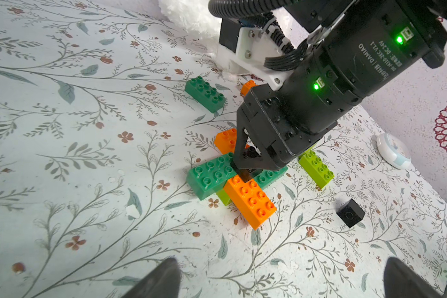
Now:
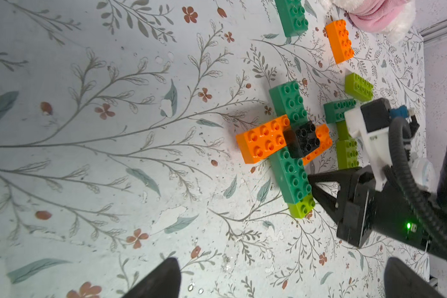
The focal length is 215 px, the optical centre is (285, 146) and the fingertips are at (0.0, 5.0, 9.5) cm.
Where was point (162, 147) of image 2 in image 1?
[140, 245]
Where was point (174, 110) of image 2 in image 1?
[140, 210]
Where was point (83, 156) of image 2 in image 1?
[66, 292]
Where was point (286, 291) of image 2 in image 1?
out of view
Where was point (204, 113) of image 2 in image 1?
[168, 198]
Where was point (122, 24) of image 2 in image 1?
[70, 170]
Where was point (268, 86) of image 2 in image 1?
[216, 151]
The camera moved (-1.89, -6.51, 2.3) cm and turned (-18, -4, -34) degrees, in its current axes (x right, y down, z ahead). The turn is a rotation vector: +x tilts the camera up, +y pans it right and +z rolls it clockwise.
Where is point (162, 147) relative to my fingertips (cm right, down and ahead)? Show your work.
Same point in image 1: (140, 245)
Lens distortion: small, but non-square pixels can throw off triangulation
Depth ~ 20.2 cm
Right of the camera = (x - centre x) * depth / focal length = (162 - 285) * 20.2 / 215 = -11.6 cm
Down from the camera = (y - centre y) * depth / focal length = (147 - 146) * 20.2 / 215 = 0.1 cm
From the fingertips = (right, down, depth) - fingertips = (-11.6, 0.1, 20.2) - (0.0, 5.0, 9.5) = (-11.6, -4.9, 10.7) cm
Between the fingers? no
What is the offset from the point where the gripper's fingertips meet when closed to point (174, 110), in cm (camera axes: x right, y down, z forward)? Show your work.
Same point in image 1: (140, 210)
Lens distortion: small, but non-square pixels can throw off triangulation
Depth ~ 21.1 cm
Right of the camera ~ -10.8 cm
Down from the camera ~ -3.3 cm
From the fingertips = (right, down, depth) - fingertips = (-10.8, -3.3, 21.1) - (0.0, 5.0, 9.5) = (-10.8, -8.3, 11.6) cm
Between the fingers? no
